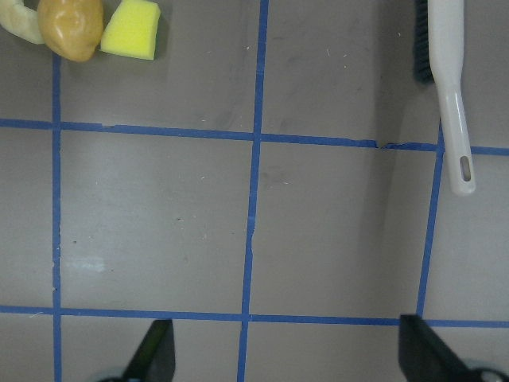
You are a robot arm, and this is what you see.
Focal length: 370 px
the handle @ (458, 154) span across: 25 mm
